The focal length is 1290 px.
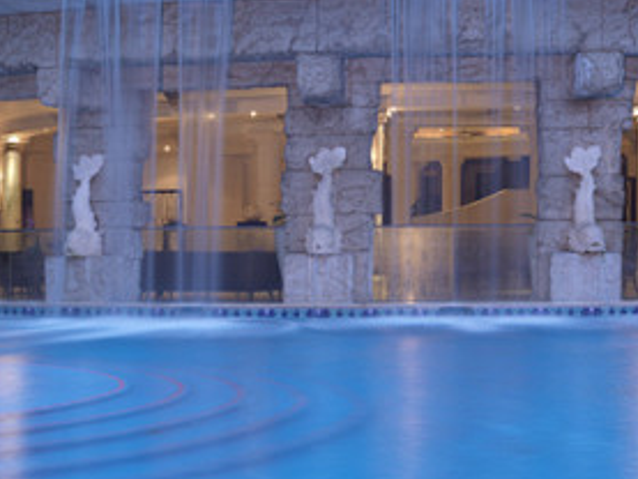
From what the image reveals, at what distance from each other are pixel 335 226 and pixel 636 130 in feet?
36.9

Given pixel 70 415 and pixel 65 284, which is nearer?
pixel 70 415

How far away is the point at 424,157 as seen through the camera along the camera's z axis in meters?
25.6

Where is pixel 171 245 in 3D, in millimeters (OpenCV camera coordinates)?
(-1915, 78, 16829)

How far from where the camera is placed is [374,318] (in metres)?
14.9

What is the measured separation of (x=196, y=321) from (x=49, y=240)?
356 centimetres

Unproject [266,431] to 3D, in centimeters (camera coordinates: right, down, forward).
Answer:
(-28, 102, 683)

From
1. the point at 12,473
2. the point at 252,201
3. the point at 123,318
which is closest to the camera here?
the point at 12,473

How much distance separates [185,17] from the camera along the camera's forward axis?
15.6m

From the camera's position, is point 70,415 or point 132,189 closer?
point 70,415

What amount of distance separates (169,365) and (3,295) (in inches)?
319

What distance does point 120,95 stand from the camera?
53.4 feet

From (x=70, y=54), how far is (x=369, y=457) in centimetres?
1100

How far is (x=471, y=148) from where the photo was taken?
84.4 ft

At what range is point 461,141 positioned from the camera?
25480 mm

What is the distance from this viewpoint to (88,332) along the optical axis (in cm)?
1299

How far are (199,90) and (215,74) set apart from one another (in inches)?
11.0

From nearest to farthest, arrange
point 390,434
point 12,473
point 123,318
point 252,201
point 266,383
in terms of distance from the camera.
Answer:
point 12,473 → point 390,434 → point 266,383 → point 123,318 → point 252,201

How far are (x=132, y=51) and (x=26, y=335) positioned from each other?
4.53m

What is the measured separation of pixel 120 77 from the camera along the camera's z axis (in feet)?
53.1

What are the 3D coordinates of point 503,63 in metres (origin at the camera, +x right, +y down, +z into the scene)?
(2.22, -2.12, 15.72)

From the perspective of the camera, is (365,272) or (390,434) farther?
(365,272)

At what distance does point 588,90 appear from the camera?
1542 centimetres
